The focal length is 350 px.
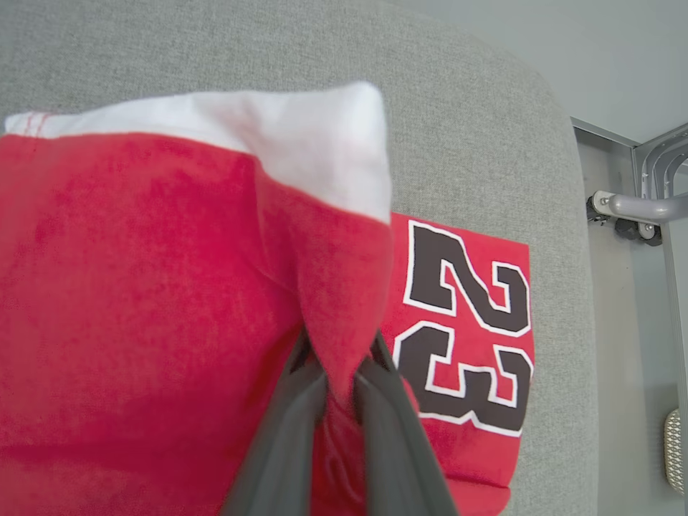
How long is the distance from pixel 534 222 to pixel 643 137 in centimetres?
72.9

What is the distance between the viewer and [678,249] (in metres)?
0.697

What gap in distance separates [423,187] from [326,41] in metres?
0.104

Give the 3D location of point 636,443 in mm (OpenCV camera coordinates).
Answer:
(604, 383, 695)

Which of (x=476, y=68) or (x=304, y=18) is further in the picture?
(x=476, y=68)

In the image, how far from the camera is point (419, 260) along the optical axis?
0.553 ft

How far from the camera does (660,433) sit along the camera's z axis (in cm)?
72.4

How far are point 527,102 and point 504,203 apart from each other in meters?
0.095

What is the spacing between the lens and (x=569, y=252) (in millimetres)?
251

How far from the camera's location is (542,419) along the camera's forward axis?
0.683 feet

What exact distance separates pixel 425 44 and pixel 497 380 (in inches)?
8.70

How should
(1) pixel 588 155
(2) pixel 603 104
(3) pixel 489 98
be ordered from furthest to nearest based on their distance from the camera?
(1) pixel 588 155
(2) pixel 603 104
(3) pixel 489 98

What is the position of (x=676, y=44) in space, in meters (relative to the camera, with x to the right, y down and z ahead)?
(0.490, -0.315, 0.530)

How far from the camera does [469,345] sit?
0.547 feet

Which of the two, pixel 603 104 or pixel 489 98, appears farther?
pixel 603 104

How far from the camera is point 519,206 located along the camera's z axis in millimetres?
241

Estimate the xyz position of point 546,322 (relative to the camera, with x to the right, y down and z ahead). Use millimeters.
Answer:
(130, 42, 227)

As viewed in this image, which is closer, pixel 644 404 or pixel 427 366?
pixel 427 366

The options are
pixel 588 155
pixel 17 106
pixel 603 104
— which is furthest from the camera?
pixel 588 155

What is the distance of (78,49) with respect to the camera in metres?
0.164

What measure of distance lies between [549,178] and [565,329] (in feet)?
0.353

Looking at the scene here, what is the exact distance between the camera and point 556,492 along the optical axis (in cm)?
20.0

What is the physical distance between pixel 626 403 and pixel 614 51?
2.153 feet
